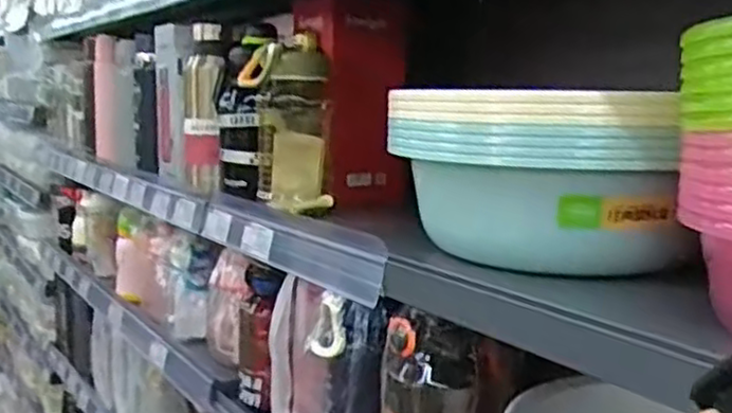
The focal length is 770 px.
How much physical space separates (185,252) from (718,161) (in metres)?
0.918

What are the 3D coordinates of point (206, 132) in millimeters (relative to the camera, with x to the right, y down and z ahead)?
(-223, -103, 1088)

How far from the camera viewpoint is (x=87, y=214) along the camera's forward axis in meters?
1.639

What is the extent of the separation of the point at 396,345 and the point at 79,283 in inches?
49.54

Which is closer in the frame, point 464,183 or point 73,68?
point 464,183

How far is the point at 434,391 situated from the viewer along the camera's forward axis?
2.261 ft

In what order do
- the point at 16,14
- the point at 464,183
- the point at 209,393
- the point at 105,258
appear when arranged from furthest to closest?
the point at 16,14, the point at 105,258, the point at 209,393, the point at 464,183

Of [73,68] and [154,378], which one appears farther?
[73,68]

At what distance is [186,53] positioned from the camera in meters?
1.104

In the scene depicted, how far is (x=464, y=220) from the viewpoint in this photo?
722 mm

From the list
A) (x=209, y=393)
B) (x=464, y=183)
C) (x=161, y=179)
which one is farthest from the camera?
(x=161, y=179)

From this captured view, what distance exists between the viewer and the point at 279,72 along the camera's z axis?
88.4cm

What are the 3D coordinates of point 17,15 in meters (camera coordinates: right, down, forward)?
(-1.026, -0.562, 2.282)

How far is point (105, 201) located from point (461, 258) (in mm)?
1018

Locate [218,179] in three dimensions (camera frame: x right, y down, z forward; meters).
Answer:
(-0.202, -0.037, 1.060)

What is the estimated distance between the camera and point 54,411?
95.81 inches

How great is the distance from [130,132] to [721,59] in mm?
1135

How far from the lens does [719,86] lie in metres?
0.434

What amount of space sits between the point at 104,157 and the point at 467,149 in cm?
105.8

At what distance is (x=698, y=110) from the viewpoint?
0.446m

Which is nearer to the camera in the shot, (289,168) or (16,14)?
(289,168)

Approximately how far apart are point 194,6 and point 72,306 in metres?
1.172

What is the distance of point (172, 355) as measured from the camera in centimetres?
123.7
